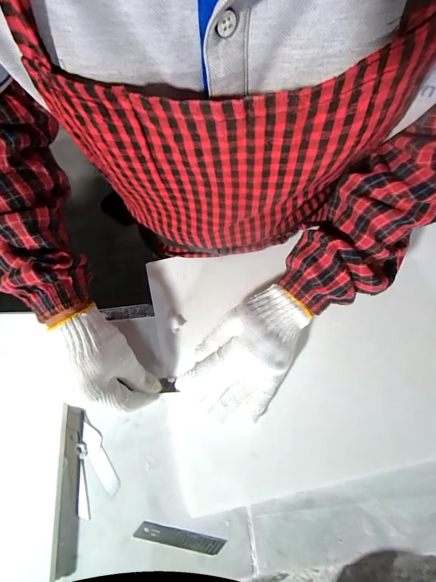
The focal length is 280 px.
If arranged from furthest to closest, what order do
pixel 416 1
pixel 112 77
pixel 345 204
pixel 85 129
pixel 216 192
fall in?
pixel 345 204, pixel 216 192, pixel 85 129, pixel 112 77, pixel 416 1

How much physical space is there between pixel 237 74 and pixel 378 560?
18.89 inches

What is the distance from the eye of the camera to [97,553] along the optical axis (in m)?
0.319

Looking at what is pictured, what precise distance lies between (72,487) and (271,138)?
42.3 cm

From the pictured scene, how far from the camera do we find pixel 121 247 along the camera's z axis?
1.177 meters

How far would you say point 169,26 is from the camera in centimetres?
13.8

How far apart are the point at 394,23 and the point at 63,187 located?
12.24 inches

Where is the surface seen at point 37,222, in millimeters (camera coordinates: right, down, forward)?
(-173, -66, 267)

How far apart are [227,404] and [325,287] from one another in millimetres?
164

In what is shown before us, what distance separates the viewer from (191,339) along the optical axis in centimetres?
34.8

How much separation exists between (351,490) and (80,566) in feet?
1.061

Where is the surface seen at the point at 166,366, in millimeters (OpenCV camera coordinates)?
(-64, 94, 347)

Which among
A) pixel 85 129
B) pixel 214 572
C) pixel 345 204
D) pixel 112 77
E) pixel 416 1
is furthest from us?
pixel 214 572

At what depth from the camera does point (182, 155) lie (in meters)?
0.180

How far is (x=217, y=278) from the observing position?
360 millimetres

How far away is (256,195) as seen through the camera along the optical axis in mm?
213

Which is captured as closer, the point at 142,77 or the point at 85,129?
the point at 142,77

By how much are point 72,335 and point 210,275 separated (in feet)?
0.562

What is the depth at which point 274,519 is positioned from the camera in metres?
0.322

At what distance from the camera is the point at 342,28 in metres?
0.131

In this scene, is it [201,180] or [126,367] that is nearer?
[201,180]

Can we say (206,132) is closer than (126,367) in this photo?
Yes

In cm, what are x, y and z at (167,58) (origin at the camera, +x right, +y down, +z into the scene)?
(-2.7, -12.5, 15.0)
